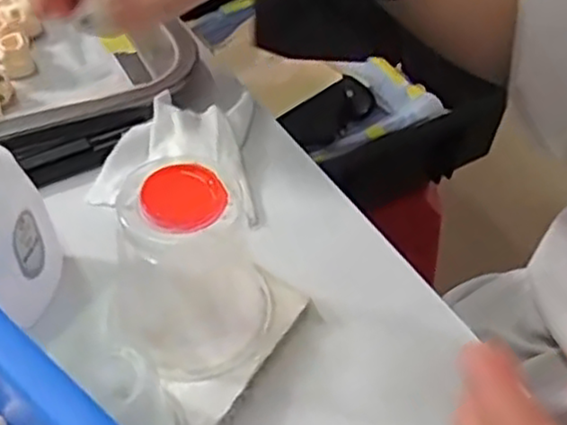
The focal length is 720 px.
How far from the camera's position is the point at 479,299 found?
1.518ft

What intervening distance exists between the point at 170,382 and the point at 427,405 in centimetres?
9.1

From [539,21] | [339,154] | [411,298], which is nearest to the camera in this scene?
[411,298]

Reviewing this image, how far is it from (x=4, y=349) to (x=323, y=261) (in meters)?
0.146

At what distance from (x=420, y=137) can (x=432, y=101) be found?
0.162 ft

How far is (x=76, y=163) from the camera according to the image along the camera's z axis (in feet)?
1.082

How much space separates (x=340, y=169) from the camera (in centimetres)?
60.0

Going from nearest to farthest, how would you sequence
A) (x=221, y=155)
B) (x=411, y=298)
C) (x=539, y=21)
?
(x=411, y=298) < (x=221, y=155) < (x=539, y=21)

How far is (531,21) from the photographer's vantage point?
0.367 m

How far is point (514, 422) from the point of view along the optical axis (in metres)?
0.161

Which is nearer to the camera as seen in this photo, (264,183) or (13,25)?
(264,183)

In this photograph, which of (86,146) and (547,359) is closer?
(86,146)

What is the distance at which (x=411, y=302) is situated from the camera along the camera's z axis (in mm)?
294

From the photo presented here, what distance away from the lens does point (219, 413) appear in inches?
9.57

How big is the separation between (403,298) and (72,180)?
15.8cm

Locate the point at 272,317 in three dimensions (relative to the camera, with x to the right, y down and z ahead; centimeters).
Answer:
(-0.4, 4.0, 27.1)

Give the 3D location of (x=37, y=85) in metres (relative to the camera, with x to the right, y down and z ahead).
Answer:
(-0.128, -0.066, 0.378)

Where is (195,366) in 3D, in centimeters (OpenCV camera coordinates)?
(-3.1, 5.4, 25.4)

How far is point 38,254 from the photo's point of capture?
0.887ft

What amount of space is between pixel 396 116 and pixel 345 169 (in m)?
0.092

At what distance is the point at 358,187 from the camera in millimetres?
600

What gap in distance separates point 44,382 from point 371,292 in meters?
0.148

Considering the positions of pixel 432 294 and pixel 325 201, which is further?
pixel 325 201
